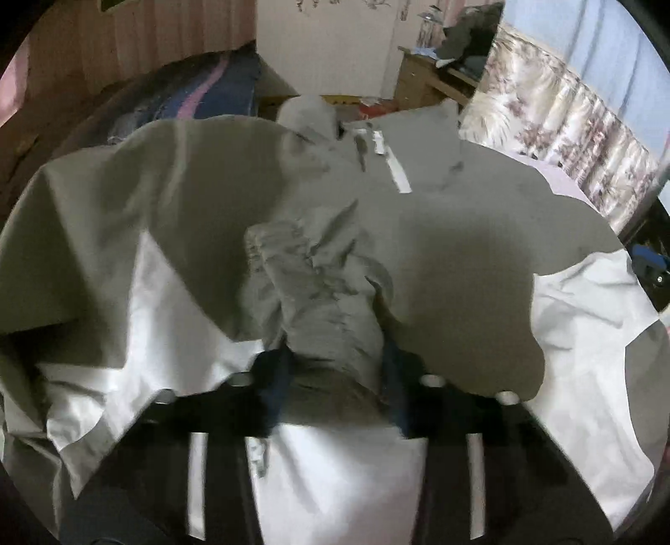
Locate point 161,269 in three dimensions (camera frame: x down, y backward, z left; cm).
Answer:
(0.0, -9.8, 7.9)

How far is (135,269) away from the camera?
0.291 ft

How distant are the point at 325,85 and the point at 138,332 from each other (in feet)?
8.204

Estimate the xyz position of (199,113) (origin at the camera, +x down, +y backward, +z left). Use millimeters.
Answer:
(-617, -793, 541)

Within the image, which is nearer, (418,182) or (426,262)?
(426,262)

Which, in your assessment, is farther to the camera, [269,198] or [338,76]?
[338,76]

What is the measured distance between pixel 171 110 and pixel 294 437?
1213mm

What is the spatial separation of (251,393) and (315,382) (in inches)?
1.68

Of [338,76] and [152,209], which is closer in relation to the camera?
[152,209]

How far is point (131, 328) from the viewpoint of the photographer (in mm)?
89

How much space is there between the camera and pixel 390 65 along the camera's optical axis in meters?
1.812

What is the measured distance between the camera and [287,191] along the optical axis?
6.72 inches

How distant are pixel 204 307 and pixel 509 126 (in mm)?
548

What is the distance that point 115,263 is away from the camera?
8.2cm

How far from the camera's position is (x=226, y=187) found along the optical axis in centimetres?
13.1

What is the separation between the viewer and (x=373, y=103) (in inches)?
62.98

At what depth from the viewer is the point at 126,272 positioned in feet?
0.282

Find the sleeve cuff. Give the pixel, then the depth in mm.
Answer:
(310, 285), 130 mm
